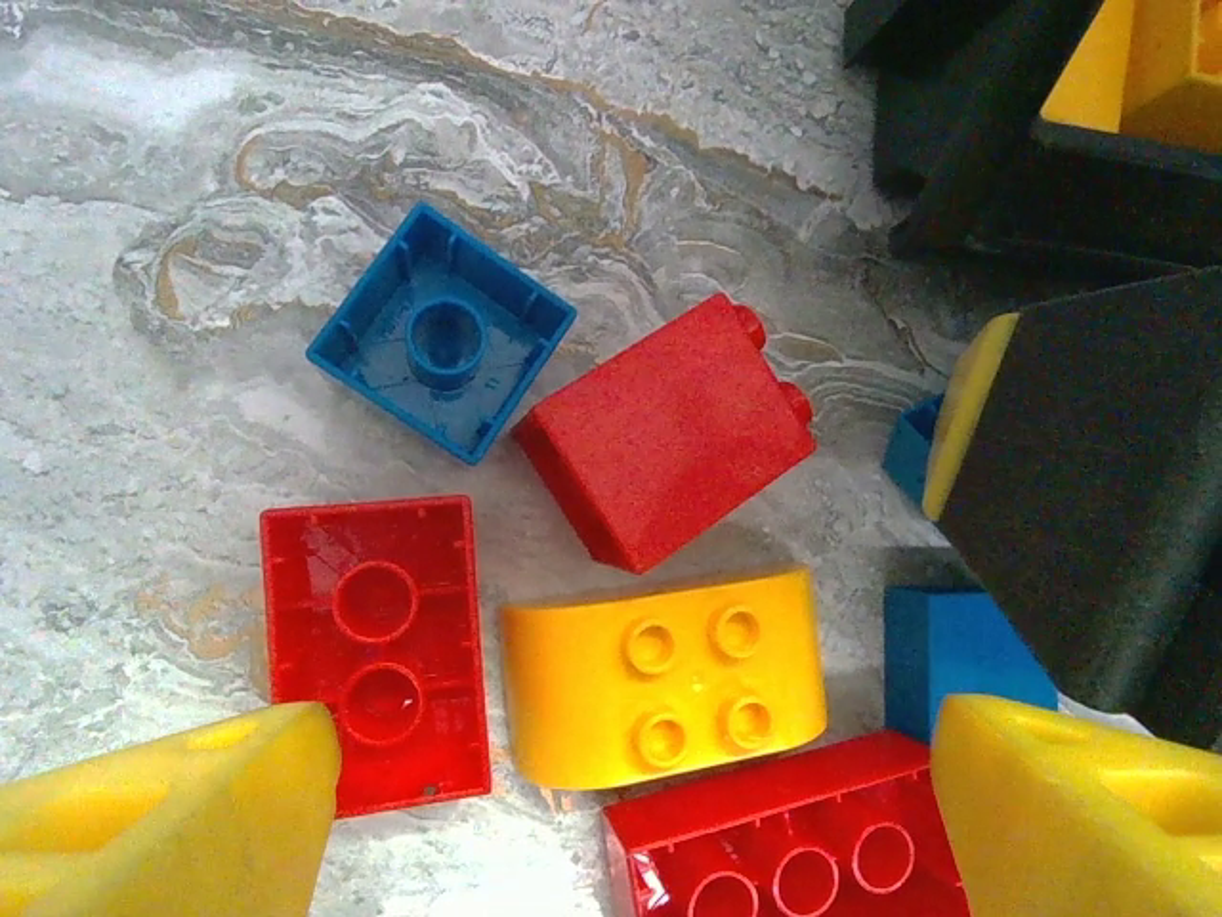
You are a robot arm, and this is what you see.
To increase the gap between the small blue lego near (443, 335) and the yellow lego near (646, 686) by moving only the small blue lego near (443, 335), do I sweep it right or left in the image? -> Left.
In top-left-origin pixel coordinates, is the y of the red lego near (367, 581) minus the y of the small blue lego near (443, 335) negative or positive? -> Positive.
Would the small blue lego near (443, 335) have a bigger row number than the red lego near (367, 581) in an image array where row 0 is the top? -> No.
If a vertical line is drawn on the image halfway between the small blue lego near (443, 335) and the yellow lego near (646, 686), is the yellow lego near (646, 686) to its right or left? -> Right.
